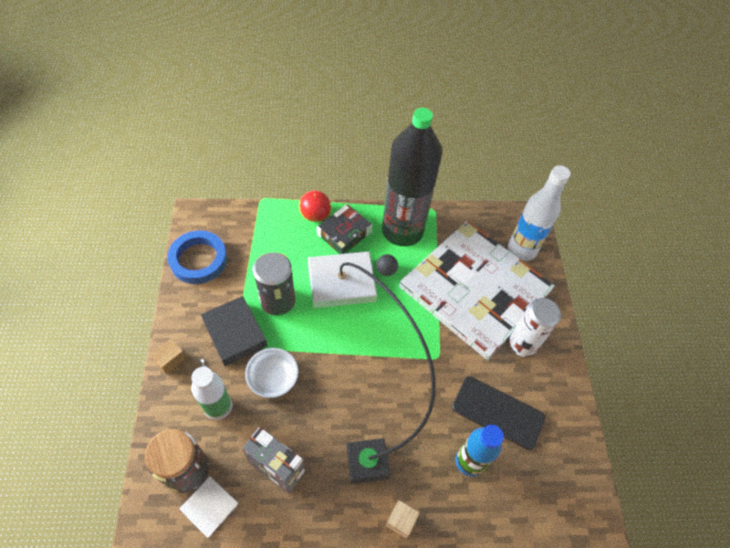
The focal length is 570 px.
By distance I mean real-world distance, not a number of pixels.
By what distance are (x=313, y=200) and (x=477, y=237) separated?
335 mm

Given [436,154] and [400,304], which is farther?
[436,154]

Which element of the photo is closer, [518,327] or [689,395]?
[518,327]

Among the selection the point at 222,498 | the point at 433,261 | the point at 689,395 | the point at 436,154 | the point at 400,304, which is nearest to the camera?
the point at 400,304

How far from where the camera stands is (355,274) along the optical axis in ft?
3.558

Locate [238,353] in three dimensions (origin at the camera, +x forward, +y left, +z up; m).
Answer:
(0.991, 0.218, -0.136)

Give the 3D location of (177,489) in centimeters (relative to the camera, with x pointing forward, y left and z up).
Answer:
(86.2, 28.1, -32.3)

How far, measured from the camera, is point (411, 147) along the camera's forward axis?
93.9 centimetres

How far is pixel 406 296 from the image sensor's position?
1095mm

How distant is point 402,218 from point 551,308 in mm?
314

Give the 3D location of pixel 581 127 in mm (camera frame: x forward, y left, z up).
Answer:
(2287, -863, 583)

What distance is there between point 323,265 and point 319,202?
0.131 meters

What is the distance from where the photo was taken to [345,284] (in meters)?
1.072

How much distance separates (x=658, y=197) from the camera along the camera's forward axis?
2.117 meters

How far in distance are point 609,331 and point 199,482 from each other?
139.6 cm

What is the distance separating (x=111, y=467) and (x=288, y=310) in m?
0.854

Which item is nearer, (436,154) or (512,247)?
(436,154)

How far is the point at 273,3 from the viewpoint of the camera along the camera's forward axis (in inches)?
102.56

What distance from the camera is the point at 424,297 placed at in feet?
3.517

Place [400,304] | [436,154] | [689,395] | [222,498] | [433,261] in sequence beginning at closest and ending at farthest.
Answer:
[400,304], [222,498], [436,154], [433,261], [689,395]

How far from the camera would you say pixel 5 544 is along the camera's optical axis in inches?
56.45

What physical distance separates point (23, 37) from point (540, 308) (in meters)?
2.487

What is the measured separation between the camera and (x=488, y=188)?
210.1 cm
